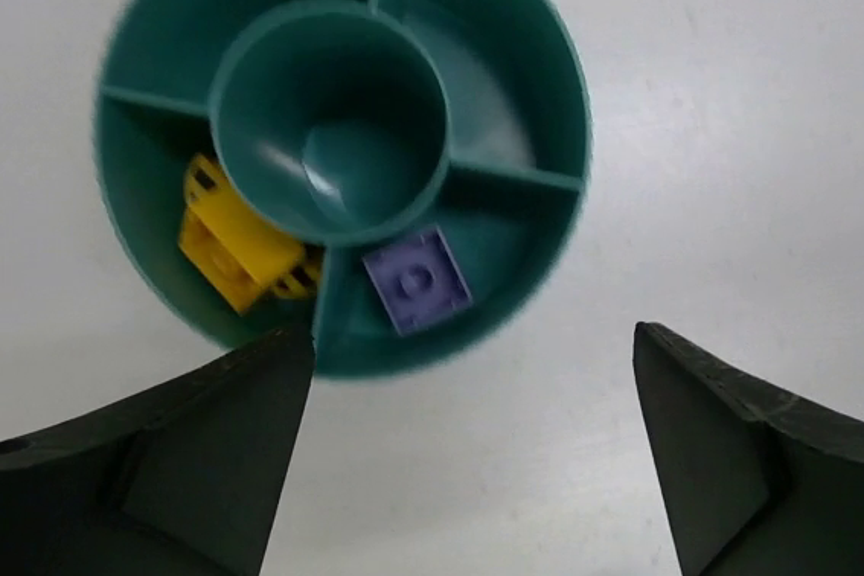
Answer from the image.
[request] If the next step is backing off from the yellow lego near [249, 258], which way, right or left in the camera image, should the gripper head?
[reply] right
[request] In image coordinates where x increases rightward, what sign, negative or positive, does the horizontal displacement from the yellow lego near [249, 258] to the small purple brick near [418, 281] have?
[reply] positive
